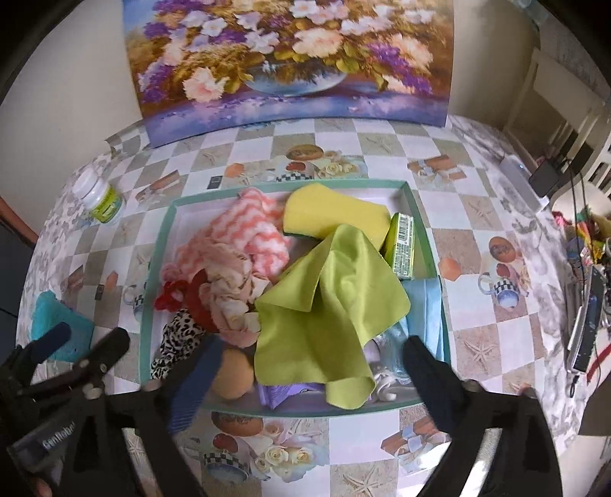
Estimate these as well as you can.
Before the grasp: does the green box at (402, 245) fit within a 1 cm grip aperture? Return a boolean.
false
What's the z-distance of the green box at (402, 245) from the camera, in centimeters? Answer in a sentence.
The depth is 19.0 cm.
